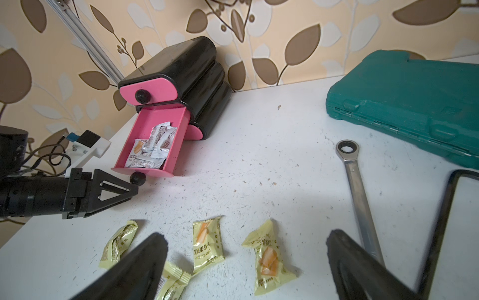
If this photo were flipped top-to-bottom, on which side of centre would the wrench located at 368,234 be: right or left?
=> right
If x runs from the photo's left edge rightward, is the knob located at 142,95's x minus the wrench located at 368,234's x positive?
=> no
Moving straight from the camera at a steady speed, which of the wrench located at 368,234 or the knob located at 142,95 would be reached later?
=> the knob
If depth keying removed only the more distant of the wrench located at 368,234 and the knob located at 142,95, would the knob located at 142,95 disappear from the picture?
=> yes
